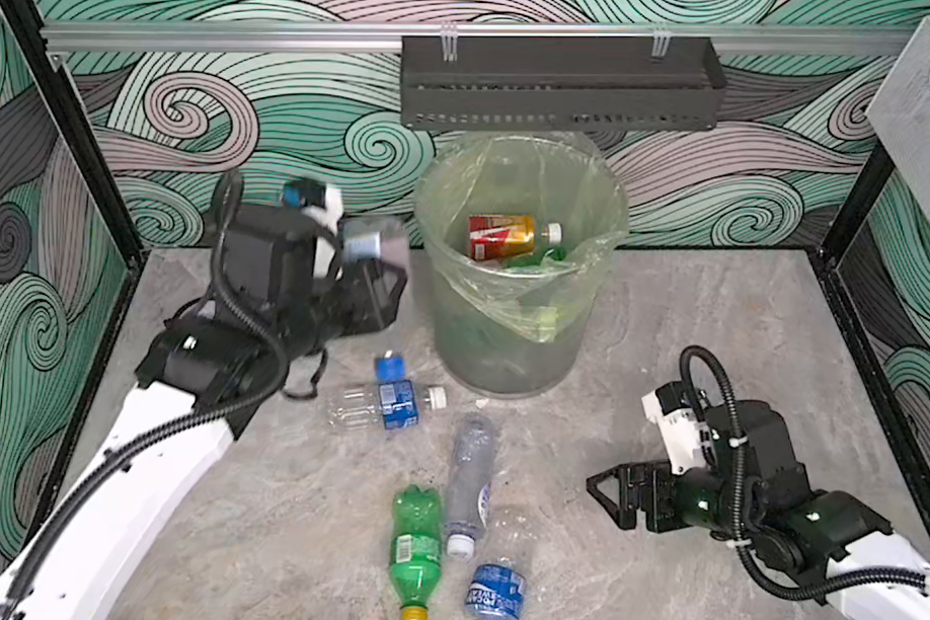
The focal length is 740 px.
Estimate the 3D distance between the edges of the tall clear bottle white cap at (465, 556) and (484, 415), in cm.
18.9
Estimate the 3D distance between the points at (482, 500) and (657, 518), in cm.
24.1
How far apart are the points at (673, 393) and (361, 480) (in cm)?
43.2
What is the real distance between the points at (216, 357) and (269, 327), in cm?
5.0
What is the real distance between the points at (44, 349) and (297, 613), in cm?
51.5
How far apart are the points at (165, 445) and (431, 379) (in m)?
0.626
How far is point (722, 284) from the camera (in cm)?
118.8
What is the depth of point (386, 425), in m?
0.982
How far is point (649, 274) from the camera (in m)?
1.210
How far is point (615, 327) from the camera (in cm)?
113.2
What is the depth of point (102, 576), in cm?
43.2
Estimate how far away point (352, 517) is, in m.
0.937
